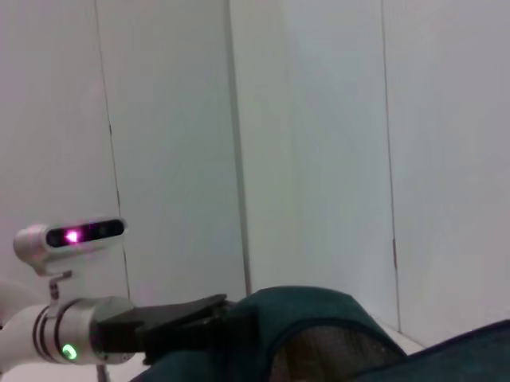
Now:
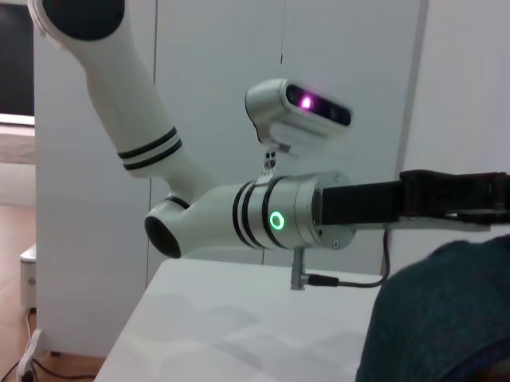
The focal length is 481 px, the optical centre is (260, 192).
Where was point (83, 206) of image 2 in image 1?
out of view
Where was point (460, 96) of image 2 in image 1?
[270, 149]
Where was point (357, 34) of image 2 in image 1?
[177, 103]
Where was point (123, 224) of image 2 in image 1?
out of view
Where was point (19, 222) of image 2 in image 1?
out of view
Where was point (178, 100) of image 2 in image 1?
[8, 190]
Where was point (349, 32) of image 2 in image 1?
[169, 101]
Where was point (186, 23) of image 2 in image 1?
[4, 113]
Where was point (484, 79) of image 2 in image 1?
[283, 135]
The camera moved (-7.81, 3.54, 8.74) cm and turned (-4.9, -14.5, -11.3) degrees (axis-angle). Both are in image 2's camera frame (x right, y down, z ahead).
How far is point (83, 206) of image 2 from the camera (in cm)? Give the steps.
In image 1: out of view, so can't triangulate
Estimated depth ≈ 147.4 cm
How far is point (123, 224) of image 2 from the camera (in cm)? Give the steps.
In image 1: out of view, so can't triangulate
Estimated depth ≈ 147.8 cm
